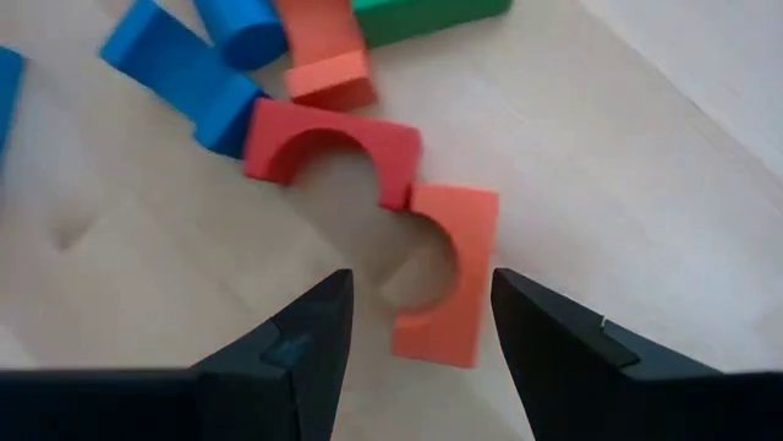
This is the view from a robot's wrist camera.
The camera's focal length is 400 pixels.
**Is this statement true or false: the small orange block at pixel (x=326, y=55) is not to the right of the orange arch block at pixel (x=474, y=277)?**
true

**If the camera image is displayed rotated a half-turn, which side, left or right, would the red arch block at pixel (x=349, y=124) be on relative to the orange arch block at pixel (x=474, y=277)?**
right

